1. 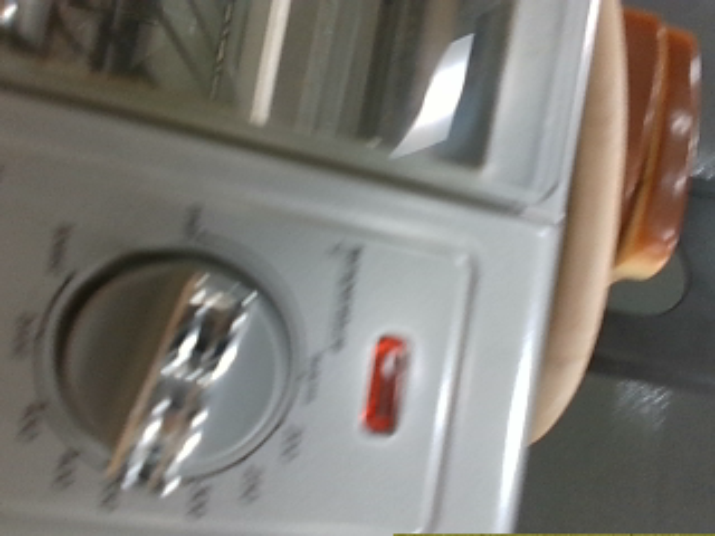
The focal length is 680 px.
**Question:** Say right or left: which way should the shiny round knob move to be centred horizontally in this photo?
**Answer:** right

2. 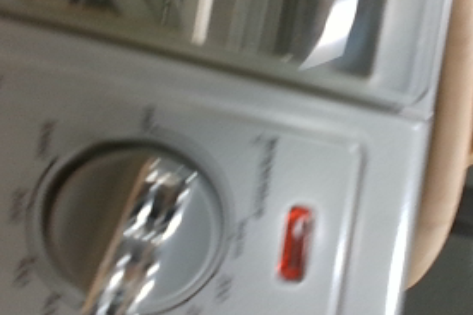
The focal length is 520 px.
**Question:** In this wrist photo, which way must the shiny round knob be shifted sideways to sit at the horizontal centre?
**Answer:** right

